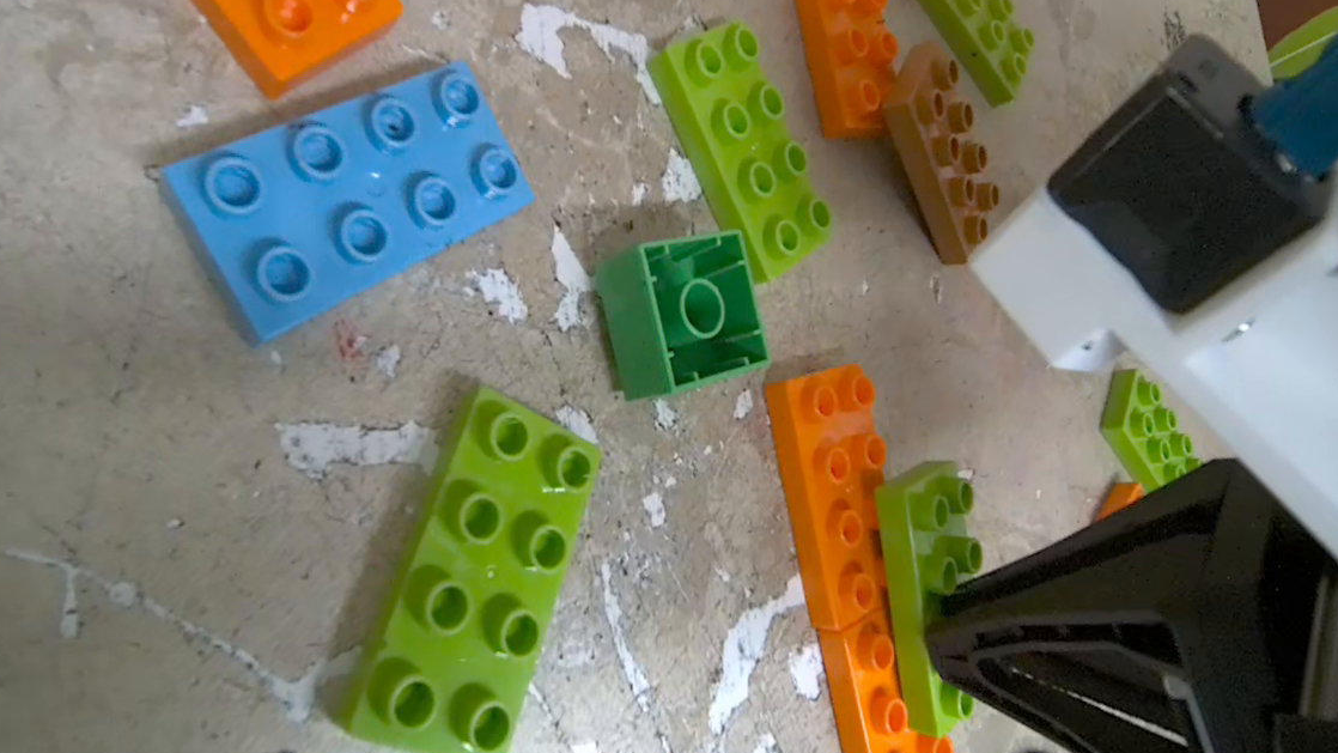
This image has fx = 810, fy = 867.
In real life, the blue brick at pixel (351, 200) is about 6 centimetres long.
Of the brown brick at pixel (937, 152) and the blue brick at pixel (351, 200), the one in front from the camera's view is the blue brick.
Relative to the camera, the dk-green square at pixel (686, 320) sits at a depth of 18 centimetres.
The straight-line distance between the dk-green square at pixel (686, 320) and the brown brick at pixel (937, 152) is 12 centimetres.
